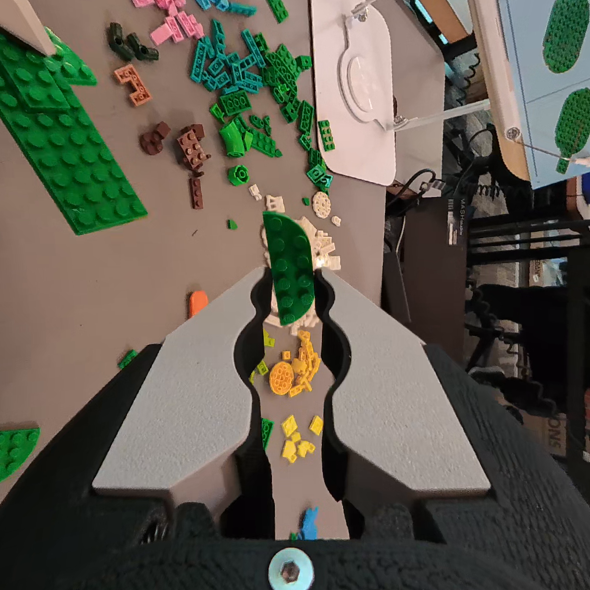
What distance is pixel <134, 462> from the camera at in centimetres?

approximately 6.7 centimetres

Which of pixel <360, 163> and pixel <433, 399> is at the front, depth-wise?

pixel <433, 399>

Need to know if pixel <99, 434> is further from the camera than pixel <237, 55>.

no

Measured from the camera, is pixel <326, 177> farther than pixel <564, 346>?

no

